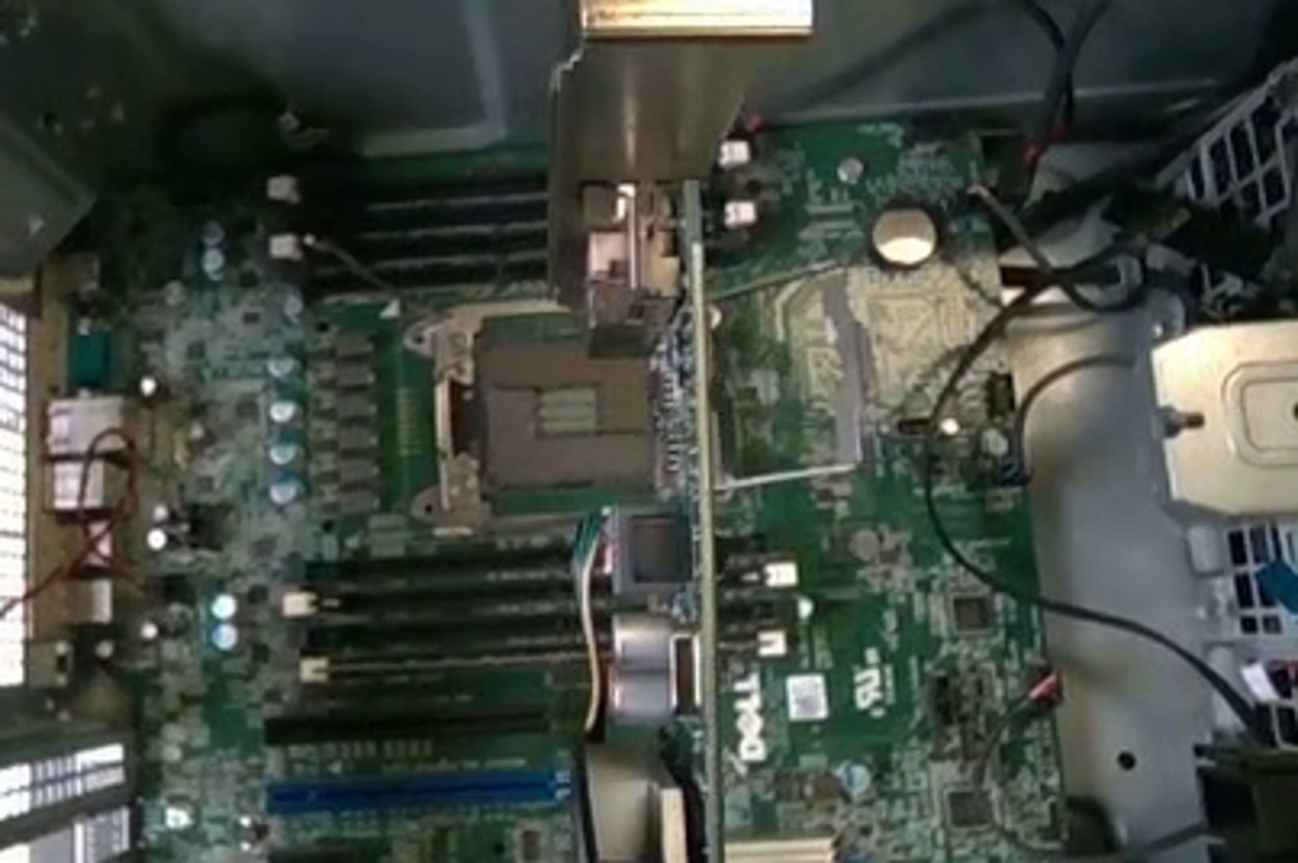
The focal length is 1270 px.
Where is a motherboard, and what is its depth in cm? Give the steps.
Position in the image: (400, 529)
Endpoints: (79, 649), (969, 584)
Size in pixels = sqrt((969 - 79)^2 + (649 - 584)^2) = 892 px
Real size: about 28.2 cm
Distance = focal length * real size / size in pixels = 1270 * 28.2 / 892 = 40.2 cm
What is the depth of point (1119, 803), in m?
0.390
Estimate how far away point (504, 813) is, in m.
0.392
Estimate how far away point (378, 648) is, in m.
0.398
